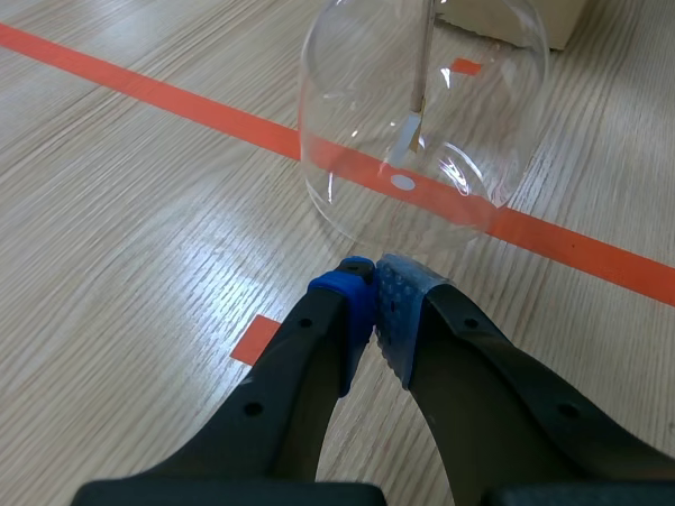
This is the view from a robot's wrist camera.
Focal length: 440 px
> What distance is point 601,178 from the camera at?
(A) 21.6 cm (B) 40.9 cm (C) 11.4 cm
(A)
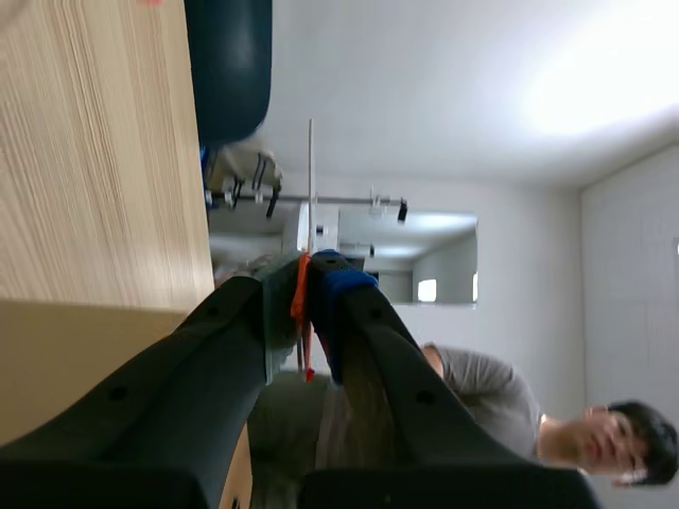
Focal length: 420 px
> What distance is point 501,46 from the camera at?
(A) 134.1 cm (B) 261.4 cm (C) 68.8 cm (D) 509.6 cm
(A)
